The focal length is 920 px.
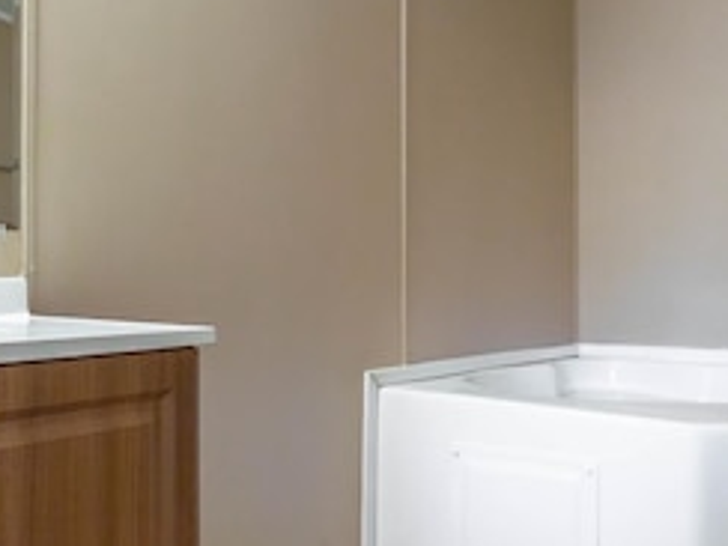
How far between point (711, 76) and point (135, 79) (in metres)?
2.48

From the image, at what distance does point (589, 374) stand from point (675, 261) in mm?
537

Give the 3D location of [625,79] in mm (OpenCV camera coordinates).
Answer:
(1004, -745, 3745)

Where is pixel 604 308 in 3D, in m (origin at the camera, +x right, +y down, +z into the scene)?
(0.93, 0.15, 3.71)

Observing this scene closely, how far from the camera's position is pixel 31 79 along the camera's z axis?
165cm

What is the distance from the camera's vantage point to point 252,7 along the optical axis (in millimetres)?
2145

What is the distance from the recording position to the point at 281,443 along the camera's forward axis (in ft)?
7.18

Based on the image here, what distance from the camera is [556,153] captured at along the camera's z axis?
365 centimetres

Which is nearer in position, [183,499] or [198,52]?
[183,499]

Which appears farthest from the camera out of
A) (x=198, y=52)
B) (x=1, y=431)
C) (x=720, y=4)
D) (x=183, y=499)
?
(x=720, y=4)

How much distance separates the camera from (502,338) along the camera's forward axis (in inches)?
126

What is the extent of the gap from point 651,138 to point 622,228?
35 centimetres

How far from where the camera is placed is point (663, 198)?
3.63 metres

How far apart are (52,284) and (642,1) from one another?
2.84 metres

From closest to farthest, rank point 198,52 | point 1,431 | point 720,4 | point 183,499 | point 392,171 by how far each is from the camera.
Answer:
1. point 1,431
2. point 183,499
3. point 198,52
4. point 392,171
5. point 720,4

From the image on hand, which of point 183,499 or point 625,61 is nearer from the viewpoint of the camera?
point 183,499

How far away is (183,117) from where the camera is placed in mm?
1938

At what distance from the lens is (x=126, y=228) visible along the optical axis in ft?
5.92

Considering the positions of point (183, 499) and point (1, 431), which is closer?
point (1, 431)

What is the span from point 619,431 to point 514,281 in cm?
118

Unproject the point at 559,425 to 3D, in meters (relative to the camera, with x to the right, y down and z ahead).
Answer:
(0.47, 0.37, 2.26)

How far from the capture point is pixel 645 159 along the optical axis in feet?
12.1

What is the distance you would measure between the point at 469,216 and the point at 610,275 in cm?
95
